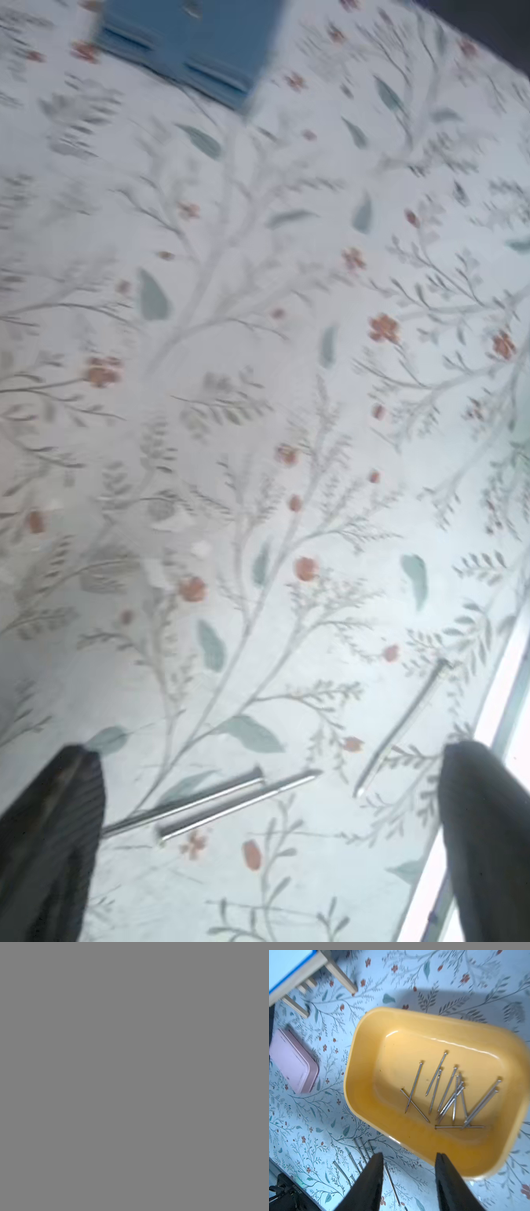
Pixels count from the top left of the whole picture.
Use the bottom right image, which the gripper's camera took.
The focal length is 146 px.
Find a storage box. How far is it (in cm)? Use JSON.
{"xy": [364, 1056], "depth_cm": 25.6}
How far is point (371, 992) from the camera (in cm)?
31.4
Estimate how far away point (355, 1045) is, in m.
0.236
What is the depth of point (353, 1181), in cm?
33.0
